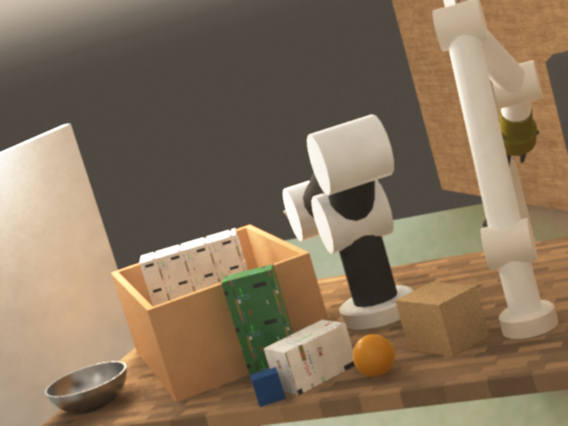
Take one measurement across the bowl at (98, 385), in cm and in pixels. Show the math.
Real size ~ 13.6 cm
Edge pixels: (51, 401), (125, 377)
Size in the image = sqrt((125 - 51)**2 + (401 - 377)**2) = 78 px
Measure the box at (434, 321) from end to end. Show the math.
Real size ~ 13.4 cm
Edge pixels: (404, 329), (482, 309)
Size in the image = sqrt((482 - 404)**2 + (329 - 309)**2) = 81 px
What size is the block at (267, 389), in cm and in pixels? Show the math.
Real size ~ 5.2 cm
Edge pixels: (262, 371), (272, 402)
Size in the image = sqrt((272 - 262)**2 + (402 - 371)**2) = 33 px
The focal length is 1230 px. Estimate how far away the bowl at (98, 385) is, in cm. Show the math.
Depth = focal length * real size / size in the image = 1230 * 13.6 / 78 = 214.5 cm
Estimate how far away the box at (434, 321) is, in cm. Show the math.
Depth = focal length * real size / size in the image = 1230 * 13.4 / 81 = 203.5 cm
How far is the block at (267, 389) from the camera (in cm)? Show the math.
Depth = focal length * real size / size in the image = 1230 * 5.2 / 33 = 193.8 cm
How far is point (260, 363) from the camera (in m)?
2.100
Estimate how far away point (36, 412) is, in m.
2.467
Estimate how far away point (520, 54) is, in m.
5.937
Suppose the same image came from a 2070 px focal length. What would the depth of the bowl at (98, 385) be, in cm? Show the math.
Depth = focal length * real size / size in the image = 2070 * 13.6 / 78 = 360.9 cm
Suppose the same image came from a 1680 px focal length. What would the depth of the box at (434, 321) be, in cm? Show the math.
Depth = focal length * real size / size in the image = 1680 * 13.4 / 81 = 277.9 cm
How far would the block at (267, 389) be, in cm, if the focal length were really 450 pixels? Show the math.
Depth = focal length * real size / size in the image = 450 * 5.2 / 33 = 70.9 cm
